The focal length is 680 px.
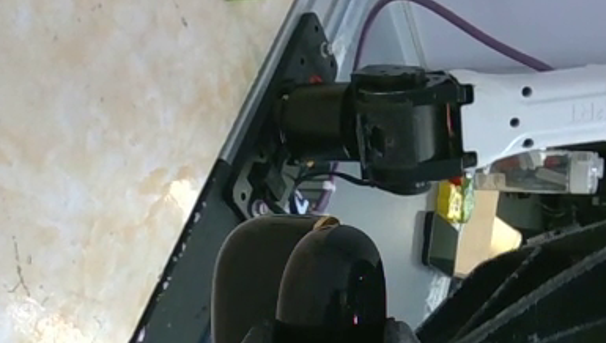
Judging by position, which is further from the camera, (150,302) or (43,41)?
(150,302)

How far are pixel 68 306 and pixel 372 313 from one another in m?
0.271

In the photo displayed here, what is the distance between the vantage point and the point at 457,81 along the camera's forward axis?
1.565ft

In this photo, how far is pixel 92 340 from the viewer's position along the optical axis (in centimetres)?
38.2

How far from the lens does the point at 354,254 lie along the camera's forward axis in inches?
5.57

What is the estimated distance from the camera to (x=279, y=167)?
0.546 meters

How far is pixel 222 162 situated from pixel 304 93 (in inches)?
3.56

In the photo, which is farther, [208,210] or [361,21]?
[361,21]

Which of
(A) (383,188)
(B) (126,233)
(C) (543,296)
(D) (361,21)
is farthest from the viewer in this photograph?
(D) (361,21)

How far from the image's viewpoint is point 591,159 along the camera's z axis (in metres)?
1.007

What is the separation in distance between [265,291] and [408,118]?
33.2cm

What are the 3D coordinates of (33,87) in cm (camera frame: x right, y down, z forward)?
(-13.3, -4.1, 34.9)

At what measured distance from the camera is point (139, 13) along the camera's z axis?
1.370 feet

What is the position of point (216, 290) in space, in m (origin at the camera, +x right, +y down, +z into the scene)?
(-0.021, 0.029, 0.164)

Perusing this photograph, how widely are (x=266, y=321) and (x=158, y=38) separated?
313mm

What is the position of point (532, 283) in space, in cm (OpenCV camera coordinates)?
(6.8, 3.3, 19.5)

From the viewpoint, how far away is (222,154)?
1.628 ft

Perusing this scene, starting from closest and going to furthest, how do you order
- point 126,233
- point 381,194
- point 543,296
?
point 543,296 < point 126,233 < point 381,194

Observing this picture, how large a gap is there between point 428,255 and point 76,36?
25.20 inches

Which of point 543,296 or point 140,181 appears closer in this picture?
point 543,296

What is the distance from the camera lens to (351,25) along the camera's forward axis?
68.9cm

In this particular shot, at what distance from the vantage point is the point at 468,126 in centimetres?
47.6

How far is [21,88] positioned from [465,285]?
0.241 m
